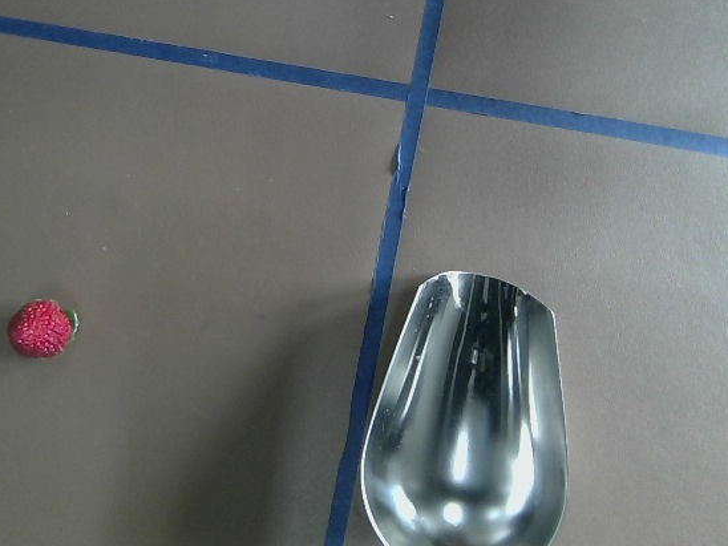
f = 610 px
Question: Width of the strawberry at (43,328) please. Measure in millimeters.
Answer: roughly 38 mm

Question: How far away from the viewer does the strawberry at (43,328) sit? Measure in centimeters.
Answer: roughly 32.5 cm

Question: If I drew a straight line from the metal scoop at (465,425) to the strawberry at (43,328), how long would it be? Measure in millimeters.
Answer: roughly 225 mm

